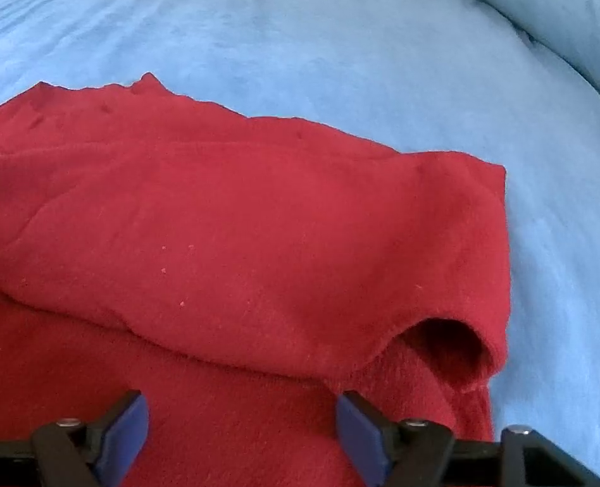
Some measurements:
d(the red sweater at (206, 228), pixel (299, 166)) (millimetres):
56
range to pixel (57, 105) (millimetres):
263
